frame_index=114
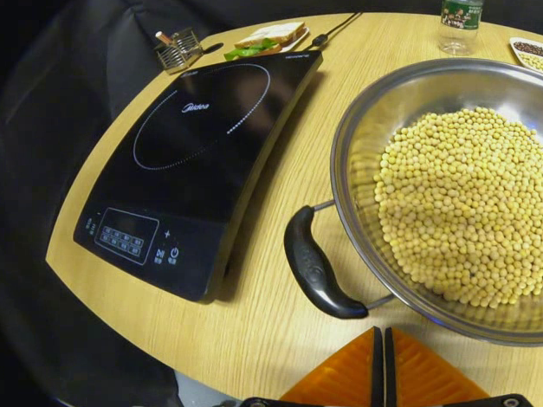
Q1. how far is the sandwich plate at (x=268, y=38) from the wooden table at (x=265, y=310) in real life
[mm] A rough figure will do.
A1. ~453mm

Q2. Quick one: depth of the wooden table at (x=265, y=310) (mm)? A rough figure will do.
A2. ~217mm

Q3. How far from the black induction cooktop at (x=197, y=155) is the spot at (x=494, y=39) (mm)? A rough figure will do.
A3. ~555mm

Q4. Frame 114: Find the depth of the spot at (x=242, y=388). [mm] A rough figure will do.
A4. ~190mm

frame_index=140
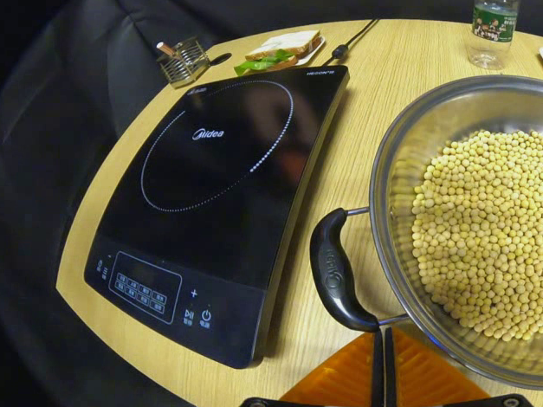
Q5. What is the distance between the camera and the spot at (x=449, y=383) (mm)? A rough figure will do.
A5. ~67mm

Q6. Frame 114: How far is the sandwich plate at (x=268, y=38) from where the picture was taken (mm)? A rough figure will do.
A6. ~404mm

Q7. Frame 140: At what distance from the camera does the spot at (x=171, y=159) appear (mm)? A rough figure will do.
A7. ~290mm

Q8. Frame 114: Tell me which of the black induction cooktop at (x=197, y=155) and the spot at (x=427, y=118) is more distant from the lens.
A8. the black induction cooktop at (x=197, y=155)

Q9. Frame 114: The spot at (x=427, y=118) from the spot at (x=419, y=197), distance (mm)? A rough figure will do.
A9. ~95mm

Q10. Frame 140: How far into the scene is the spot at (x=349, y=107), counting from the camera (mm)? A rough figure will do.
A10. ~310mm

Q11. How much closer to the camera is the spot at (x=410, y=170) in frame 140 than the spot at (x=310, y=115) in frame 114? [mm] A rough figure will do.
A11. 133mm

